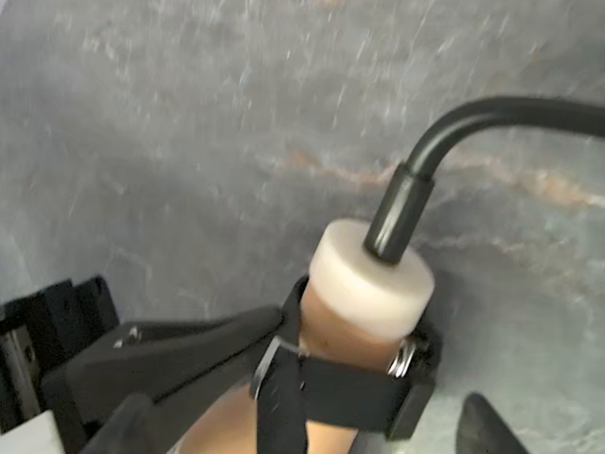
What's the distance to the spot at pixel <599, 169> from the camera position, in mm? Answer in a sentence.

The spot at pixel <599, 169> is at a depth of 225 mm.

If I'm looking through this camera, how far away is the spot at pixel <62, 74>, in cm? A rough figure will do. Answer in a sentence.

The z-distance from the camera to the spot at pixel <62, 74> is 46 cm.

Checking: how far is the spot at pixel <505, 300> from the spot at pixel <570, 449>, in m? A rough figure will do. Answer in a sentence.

The vector from the spot at pixel <505, 300> to the spot at pixel <570, 449> has a length of 0.06 m.

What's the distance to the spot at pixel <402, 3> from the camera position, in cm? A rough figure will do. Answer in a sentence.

Looking through the camera, the spot at pixel <402, 3> is about 28 cm away.

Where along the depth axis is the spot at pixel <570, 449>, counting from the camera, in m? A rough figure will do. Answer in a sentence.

Relative to the camera, the spot at pixel <570, 449> sits at a depth of 0.23 m.

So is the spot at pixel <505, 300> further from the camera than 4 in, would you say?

yes

